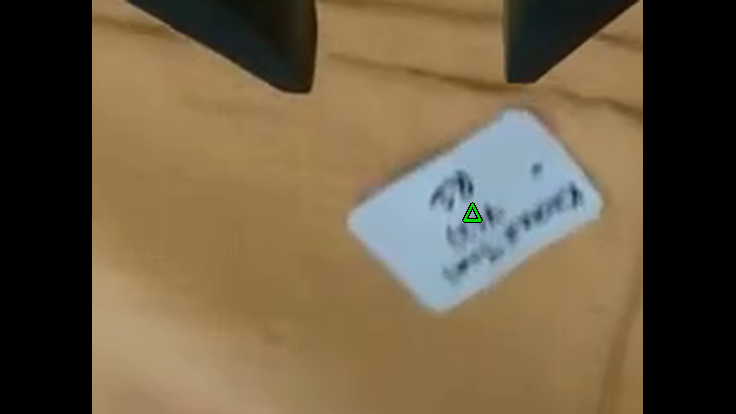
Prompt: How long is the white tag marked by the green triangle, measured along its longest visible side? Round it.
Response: about 2 inches

